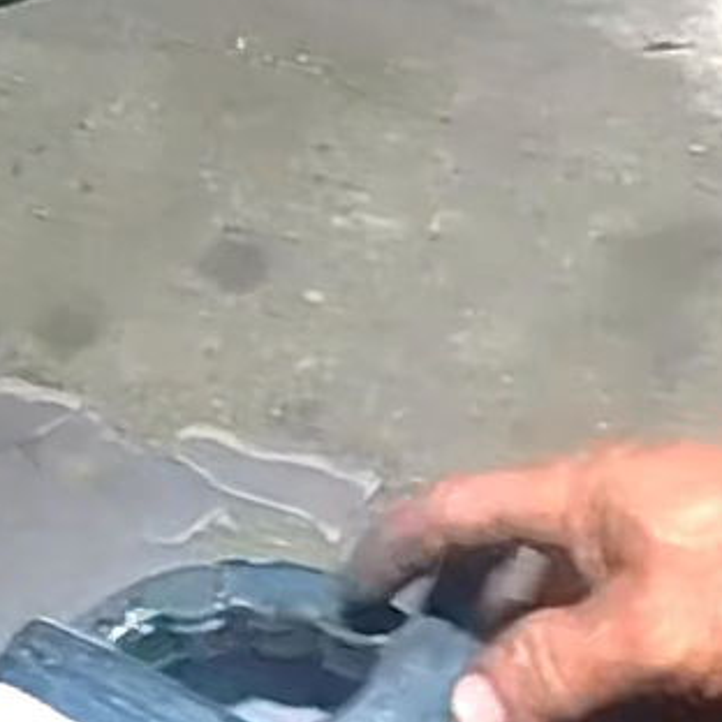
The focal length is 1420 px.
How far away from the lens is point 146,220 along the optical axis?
0.62 m

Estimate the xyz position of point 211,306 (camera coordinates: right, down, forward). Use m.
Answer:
(-0.062, -0.022, 0.584)

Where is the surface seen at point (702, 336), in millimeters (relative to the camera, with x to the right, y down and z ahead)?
(136, -10, 583)

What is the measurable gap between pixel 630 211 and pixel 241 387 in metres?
0.20

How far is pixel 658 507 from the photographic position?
34.8cm

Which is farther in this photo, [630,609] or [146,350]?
[146,350]

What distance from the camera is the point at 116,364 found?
21.97 inches

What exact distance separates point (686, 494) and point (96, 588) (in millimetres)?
234

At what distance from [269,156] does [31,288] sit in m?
0.13

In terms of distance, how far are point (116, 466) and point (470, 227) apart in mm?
192

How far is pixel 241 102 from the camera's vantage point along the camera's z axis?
26.72 inches

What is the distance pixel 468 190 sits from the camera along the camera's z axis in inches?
24.94

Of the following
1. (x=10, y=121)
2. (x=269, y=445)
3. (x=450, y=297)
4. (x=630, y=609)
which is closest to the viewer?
(x=630, y=609)

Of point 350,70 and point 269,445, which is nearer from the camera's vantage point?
point 269,445

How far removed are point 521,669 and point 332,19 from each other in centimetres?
45.0

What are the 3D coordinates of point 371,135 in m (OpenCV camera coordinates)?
(0.005, -0.105, 0.660)

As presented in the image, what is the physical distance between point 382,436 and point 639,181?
0.19m

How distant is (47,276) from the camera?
597 mm

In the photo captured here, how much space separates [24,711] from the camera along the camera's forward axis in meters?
0.38

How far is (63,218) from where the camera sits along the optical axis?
2.033 feet

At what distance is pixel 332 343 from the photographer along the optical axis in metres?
0.57

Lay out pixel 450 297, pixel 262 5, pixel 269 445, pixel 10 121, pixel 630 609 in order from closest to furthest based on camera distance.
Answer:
pixel 630 609 < pixel 269 445 < pixel 450 297 < pixel 10 121 < pixel 262 5

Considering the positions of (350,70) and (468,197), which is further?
(350,70)
